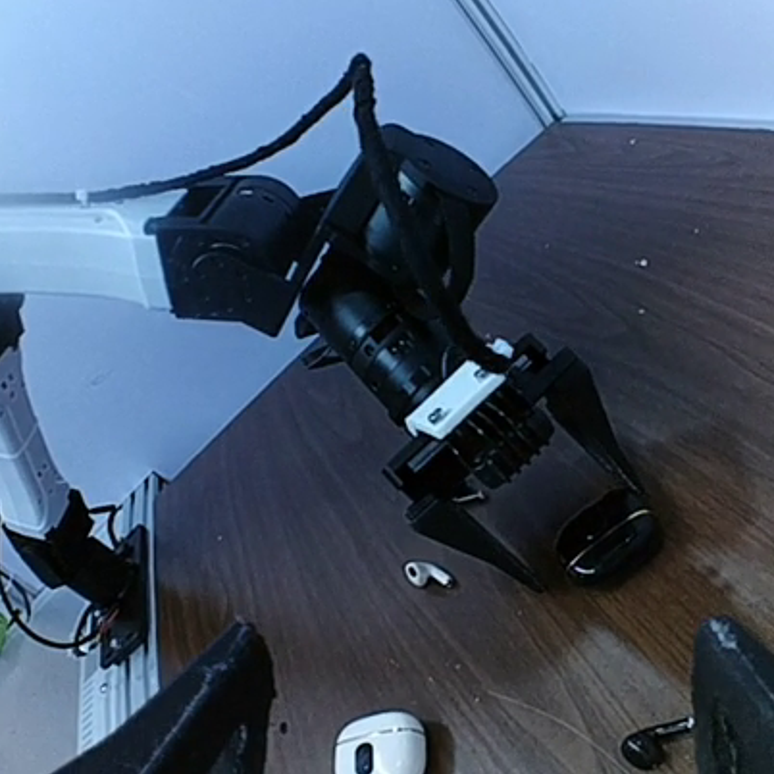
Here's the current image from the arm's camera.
A crop window starts centred on the image; to bring it closer to the black earbud at [640, 748], should it slide right or left?
Answer:
right
Which way, leftward or rightward in the camera's view, must the black earbud at [640, 748] be slid to knock into the white earbud at [420, 574]?
Answer:
leftward
